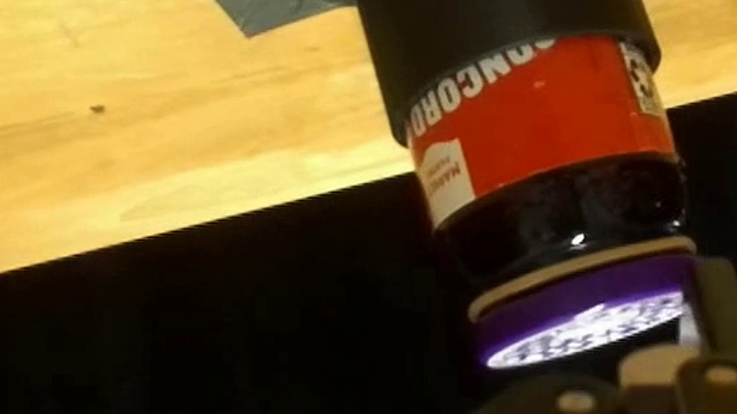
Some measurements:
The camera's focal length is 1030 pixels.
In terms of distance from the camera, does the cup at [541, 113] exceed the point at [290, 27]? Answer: no
